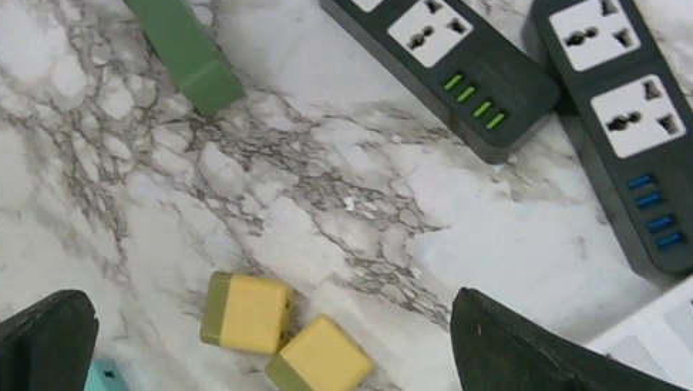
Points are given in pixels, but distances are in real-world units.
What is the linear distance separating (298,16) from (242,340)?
0.208m

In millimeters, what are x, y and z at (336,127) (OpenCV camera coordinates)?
(-7, -41, 379)

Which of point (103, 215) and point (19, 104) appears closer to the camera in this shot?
point (103, 215)

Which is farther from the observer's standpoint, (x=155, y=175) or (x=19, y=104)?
(x=19, y=104)

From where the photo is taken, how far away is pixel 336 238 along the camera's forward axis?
0.363m

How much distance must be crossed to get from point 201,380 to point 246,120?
16.2 centimetres

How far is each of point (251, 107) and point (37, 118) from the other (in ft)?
0.504

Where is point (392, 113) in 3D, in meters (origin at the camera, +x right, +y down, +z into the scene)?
(0.026, -0.049, 0.376)

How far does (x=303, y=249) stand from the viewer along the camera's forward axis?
364mm

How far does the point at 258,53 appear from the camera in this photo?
0.398 metres

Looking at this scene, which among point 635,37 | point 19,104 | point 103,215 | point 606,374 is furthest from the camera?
point 19,104

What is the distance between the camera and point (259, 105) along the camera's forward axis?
1.278 ft

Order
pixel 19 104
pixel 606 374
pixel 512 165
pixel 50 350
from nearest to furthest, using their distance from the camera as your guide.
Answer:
pixel 606 374
pixel 50 350
pixel 512 165
pixel 19 104

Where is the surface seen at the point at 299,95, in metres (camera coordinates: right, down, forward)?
(-0.030, -0.062, 0.387)

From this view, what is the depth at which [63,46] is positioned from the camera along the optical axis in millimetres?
421

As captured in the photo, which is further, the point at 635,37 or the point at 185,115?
the point at 185,115

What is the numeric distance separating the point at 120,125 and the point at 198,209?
82mm

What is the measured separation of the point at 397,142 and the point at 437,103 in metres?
0.034

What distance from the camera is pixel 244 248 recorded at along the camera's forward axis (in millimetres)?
369

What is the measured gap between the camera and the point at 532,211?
0.352 metres

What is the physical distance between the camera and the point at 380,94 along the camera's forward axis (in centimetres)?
38.0

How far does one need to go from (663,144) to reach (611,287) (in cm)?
7.8

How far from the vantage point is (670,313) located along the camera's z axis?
0.302 metres
